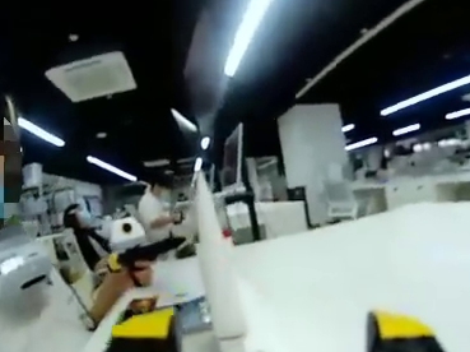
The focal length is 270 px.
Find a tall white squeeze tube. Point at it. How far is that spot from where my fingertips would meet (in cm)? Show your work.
Where the fingertips would meet: pixel (294, 308), depth ≈ 12.8 cm
Tall white squeeze tube: pixel (219, 278), depth ≈ 21.5 cm
Forward = object depth - fingertip depth = 21.5 - 12.8 = 8.7 cm
Right of the fingertips ≈ -5.6 cm
Down from the fingertips ≈ 1.2 cm
Straight-line distance = sqrt(forward^2 + right^2 + down^2) = sqrt(8.7^2 + (-5.6)^2 + 1.2^2) = 10.4 cm
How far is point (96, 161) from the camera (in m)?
5.053
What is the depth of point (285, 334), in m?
0.263
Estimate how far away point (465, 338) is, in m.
0.166
